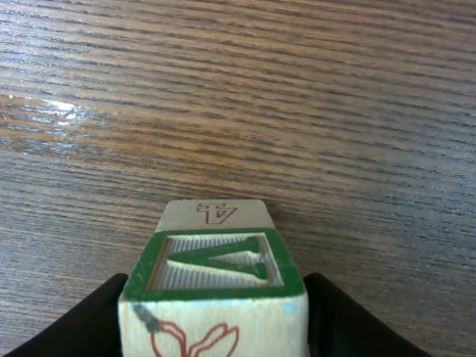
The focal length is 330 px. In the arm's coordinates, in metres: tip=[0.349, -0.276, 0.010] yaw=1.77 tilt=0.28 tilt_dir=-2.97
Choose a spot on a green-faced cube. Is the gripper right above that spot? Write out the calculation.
Green-faced cube: at (214, 302)
Going straight down, the gripper lands at: (217, 261)
Offset right in the picture ≈ -0.001 m
Offset up in the picture ≈ 0.015 m (measured in the arm's xy plane; from this camera angle, the point appears below the landing spot)
Picture right, in the arm's axes = (cos(yaw), sin(yaw)) = (cos(1.77), sin(1.77)) = (-0.198, 0.980)
Picture up, in the arm's axes = (-sin(yaw), cos(yaw)) = (-0.980, -0.198)
Move = offset right × picture right + offset up × picture up = -0.001 × (-0.198, 0.980) + 0.015 × (-0.980, -0.198) = (-0.015, -0.004) m
New position = tip + move = (0.349, -0.276) + (-0.015, -0.004) = (0.334, -0.280) m
Distance to move = √((-0.015)² + (-0.004)²) = 0.016 m
Lined up (within 0.02 m)? 0.016 < 0.02, so yes
